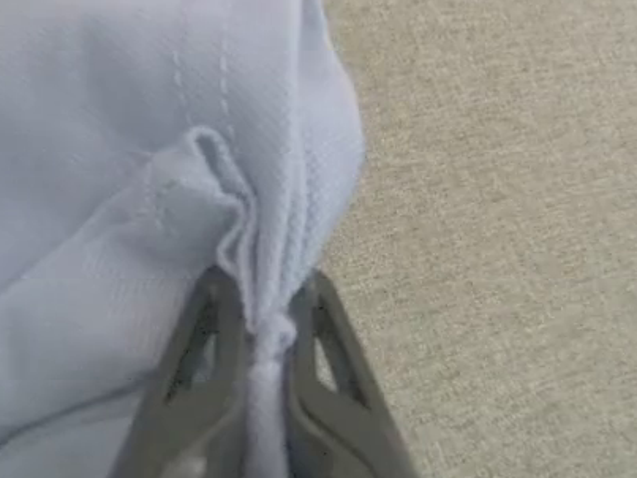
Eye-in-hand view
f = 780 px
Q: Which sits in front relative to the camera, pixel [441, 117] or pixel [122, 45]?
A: pixel [122, 45]
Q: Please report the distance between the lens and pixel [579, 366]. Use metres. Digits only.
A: 0.183
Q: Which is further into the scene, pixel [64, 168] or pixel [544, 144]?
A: pixel [544, 144]
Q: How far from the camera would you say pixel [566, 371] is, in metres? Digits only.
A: 0.181
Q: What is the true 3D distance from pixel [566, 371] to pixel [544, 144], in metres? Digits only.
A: 0.054
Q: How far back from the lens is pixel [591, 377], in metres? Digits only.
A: 0.183
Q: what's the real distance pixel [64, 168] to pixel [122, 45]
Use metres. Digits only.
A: 0.023
